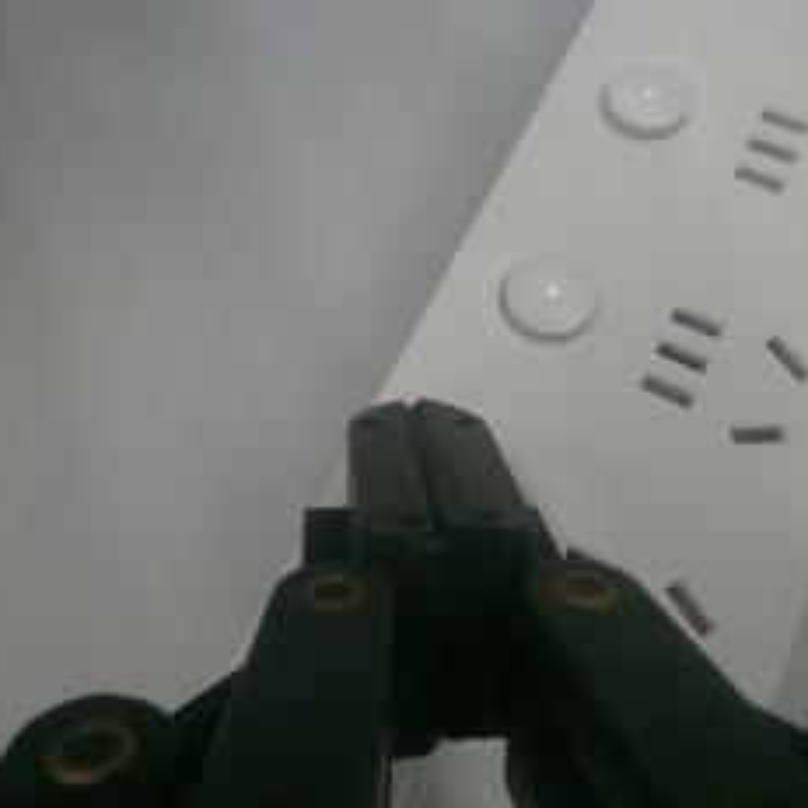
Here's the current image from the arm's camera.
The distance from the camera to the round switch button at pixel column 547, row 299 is 12 cm.
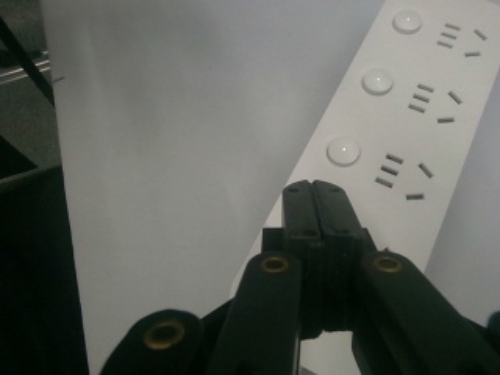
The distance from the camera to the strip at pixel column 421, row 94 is 17 cm.
